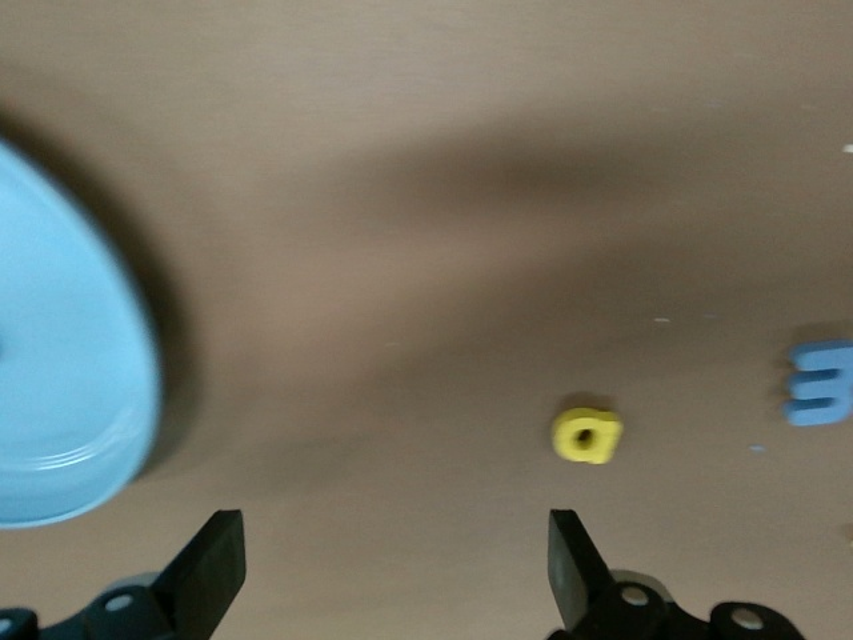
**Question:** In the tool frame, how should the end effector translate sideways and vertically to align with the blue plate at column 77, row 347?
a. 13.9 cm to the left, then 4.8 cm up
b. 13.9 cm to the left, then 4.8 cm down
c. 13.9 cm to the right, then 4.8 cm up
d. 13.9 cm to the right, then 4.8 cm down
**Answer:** a

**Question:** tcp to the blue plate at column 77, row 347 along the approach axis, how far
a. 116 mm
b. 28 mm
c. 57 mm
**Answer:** c

